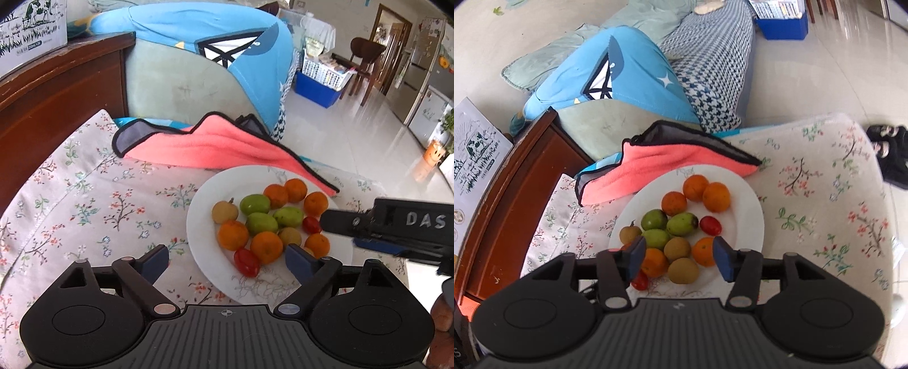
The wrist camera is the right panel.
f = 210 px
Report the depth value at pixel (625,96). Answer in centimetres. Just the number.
32.5
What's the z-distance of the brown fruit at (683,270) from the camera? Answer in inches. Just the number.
7.7
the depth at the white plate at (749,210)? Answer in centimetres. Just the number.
21.5
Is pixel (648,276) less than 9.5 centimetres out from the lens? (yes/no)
No.
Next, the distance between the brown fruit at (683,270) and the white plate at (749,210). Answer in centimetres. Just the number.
9.2
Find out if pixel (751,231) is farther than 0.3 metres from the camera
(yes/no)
No.
